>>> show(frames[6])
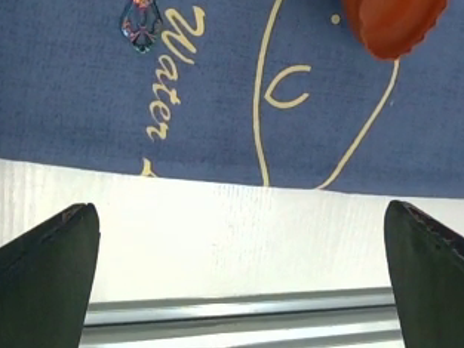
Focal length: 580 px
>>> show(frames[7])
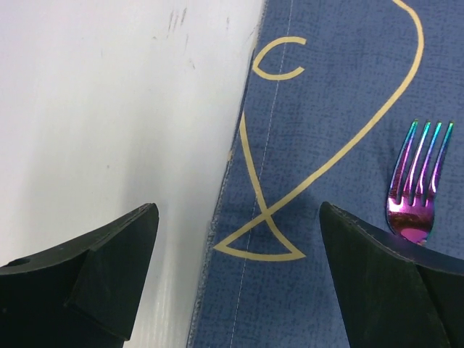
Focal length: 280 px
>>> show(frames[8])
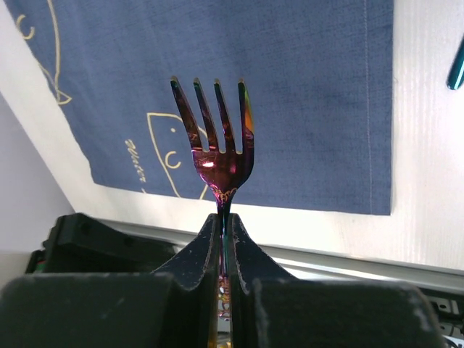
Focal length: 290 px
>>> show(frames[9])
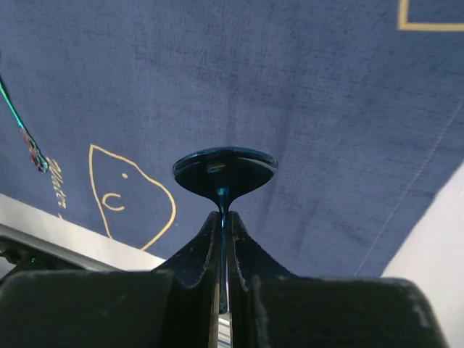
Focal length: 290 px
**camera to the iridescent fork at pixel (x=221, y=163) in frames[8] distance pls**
12.7 cm

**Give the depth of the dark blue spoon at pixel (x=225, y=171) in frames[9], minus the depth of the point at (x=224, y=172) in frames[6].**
-27.0 cm

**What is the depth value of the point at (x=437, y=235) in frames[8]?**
31.0 cm

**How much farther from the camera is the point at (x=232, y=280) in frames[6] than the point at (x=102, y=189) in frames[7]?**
24.4 cm

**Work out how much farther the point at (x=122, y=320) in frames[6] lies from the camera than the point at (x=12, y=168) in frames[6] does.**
5.6 cm

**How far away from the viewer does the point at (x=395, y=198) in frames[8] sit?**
31.2 cm

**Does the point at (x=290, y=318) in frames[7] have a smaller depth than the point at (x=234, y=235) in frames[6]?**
Yes

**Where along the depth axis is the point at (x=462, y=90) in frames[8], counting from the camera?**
23.5 cm

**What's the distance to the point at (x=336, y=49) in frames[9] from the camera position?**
18.0 cm

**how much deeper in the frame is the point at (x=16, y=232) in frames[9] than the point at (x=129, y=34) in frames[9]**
28.2 cm

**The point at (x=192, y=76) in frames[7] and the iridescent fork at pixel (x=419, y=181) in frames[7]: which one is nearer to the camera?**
The iridescent fork at pixel (x=419, y=181) in frames[7]

